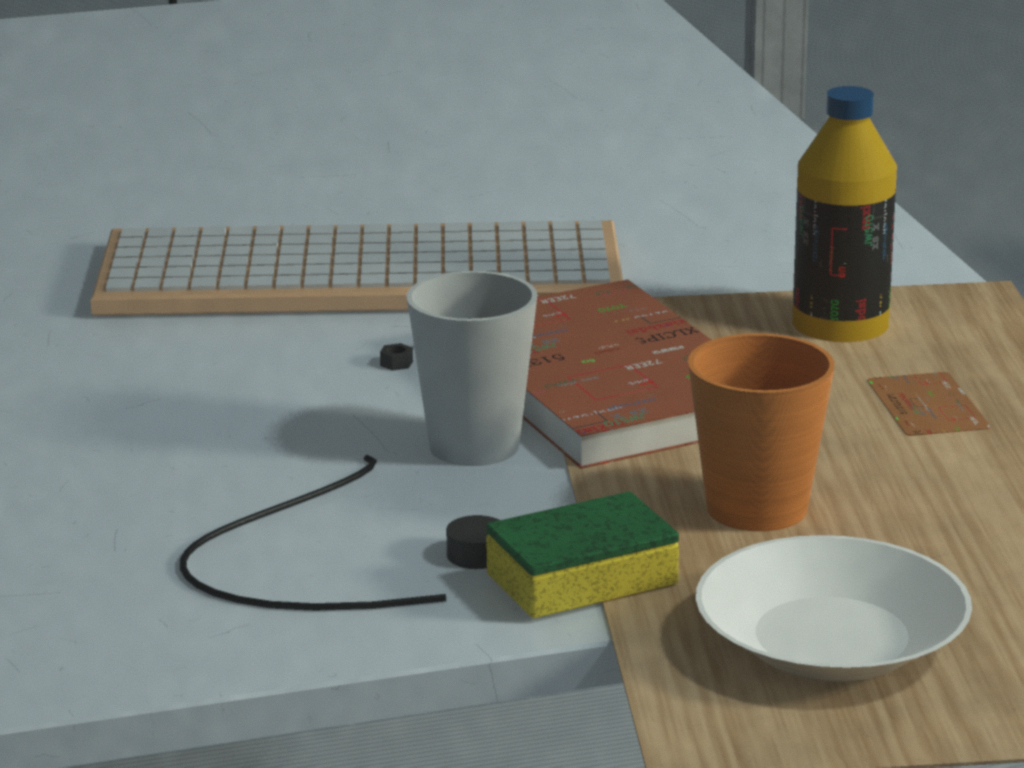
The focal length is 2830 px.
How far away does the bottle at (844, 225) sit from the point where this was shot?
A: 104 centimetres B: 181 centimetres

B: 181 centimetres

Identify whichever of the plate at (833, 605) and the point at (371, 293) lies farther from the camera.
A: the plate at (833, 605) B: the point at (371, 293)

B: the point at (371, 293)

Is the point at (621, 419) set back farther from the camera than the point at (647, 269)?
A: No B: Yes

A: No

